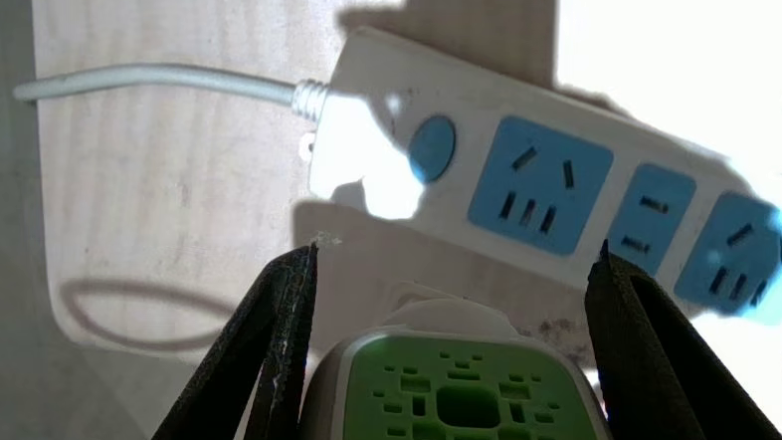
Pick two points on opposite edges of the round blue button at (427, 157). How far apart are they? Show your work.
Physical size ~ 2.1 cm
Edge pixels: (419, 180), (444, 116)
Size in the image = sqrt((444 - 419)**2 + (180 - 116)**2) = 69 px
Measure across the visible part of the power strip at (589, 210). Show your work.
Physical size ~ 5.2 cm
Edge pixels: (565, 281), (622, 118)
Size in the image = sqrt((622 - 565)**2 + (281 - 118)**2) = 173 px
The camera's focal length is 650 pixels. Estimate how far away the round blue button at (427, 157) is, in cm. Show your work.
Distance = focal length * physical size / size in the image = 650 * 2.1 / 69 = 19.8 cm
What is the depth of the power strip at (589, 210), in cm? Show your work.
Distance = focal length * physical size / size in the image = 650 * 5.2 / 173 = 19.5 cm
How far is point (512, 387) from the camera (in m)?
0.09
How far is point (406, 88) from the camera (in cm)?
19.4
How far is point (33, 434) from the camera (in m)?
1.25
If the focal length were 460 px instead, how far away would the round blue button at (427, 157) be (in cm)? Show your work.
Distance = focal length * physical size / size in the image = 460 * 2.1 / 69 = 14.0 cm
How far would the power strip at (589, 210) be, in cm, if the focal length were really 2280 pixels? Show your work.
Distance = focal length * physical size / size in the image = 2280 * 5.2 / 173 = 68.5 cm
